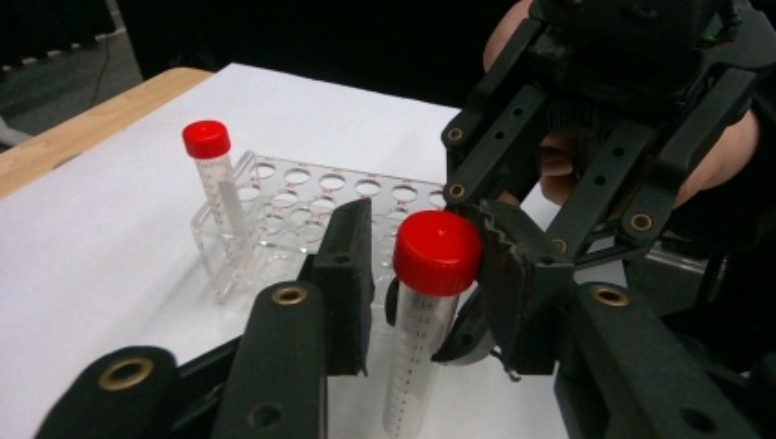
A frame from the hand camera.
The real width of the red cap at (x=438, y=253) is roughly 2.1 cm.
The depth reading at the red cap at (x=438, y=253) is 9.3 cm.
